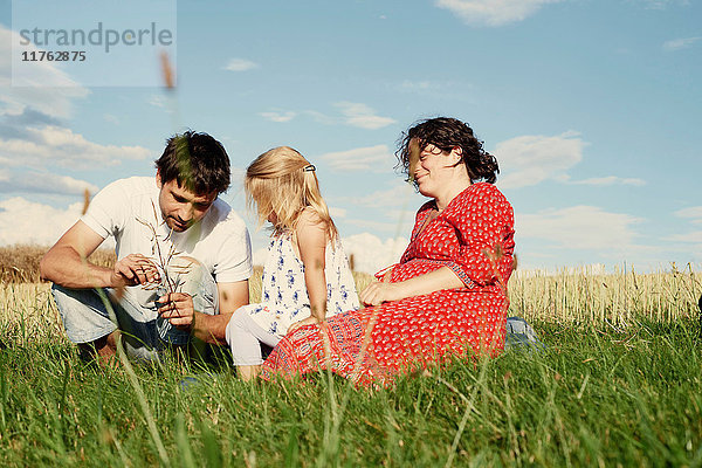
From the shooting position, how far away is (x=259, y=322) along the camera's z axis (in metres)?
3.21

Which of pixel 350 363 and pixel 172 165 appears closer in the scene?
pixel 350 363

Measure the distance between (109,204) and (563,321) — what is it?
4439 mm

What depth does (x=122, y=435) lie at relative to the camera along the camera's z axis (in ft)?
6.47

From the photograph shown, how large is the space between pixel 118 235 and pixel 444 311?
2.52 metres

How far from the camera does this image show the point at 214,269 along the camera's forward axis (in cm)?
399

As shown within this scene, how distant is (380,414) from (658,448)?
2.71 ft

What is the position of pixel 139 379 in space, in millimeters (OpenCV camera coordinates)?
(-1089, 751, 2850)

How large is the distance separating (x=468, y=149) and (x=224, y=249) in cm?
183

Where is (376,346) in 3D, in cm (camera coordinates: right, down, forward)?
(12, 55, 269)

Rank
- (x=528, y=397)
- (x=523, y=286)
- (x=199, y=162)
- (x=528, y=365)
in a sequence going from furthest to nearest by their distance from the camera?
(x=523, y=286) → (x=199, y=162) → (x=528, y=365) → (x=528, y=397)

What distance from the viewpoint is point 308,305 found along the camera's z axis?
3410 mm

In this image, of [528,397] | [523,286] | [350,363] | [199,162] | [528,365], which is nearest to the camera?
[528,397]

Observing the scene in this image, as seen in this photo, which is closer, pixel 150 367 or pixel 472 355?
pixel 472 355

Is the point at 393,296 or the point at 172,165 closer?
the point at 393,296

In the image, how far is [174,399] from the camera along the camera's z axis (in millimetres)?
2354

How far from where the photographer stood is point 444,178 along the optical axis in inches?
133

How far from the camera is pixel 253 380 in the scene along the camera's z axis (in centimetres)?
232

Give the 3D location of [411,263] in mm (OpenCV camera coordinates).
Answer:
(353, 175, 3234)

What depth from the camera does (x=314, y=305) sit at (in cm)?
306

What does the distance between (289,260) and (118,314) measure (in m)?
1.20

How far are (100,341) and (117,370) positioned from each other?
510mm

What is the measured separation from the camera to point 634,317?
557 centimetres
